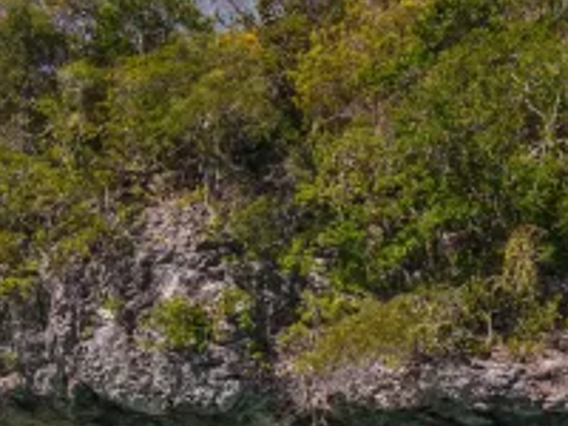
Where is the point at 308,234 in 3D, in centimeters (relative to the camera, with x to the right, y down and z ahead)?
(44, 37, 1945)

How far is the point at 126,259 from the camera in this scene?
20435mm

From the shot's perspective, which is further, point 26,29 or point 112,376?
point 26,29

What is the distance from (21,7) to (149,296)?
317 inches

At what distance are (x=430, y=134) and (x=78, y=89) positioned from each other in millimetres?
8126

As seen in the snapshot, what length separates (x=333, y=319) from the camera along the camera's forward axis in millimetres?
18253

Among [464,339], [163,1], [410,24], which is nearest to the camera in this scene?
[464,339]

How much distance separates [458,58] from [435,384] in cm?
552

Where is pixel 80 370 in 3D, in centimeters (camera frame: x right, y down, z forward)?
(-357, 281, 2024)

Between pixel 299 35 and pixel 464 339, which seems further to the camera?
pixel 299 35

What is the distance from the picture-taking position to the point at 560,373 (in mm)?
16595

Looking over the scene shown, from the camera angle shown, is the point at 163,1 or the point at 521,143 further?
the point at 163,1

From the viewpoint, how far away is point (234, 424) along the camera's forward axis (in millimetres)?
20001

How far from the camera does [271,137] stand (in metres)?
20.7

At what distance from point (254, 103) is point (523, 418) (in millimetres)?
7290

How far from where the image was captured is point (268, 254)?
1961 cm

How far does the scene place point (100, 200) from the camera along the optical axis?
69.9 feet

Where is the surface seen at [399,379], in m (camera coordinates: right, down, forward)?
(1.80, 2.60, 17.34)

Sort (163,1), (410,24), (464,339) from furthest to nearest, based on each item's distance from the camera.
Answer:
(163,1)
(410,24)
(464,339)

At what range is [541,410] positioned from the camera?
16.8 metres

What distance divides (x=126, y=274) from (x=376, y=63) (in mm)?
5815

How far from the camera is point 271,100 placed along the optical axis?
818 inches

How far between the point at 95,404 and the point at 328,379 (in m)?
5.30
